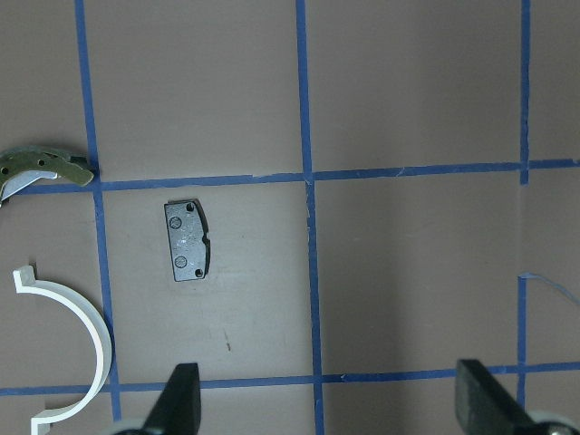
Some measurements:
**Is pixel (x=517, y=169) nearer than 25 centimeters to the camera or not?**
no

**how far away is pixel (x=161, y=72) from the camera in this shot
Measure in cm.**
46.3 centimeters

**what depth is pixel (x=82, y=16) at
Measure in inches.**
18.0 inches

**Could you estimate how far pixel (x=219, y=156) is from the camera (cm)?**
47.2 centimeters

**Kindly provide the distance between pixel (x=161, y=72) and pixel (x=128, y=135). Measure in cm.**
7.9 centimeters

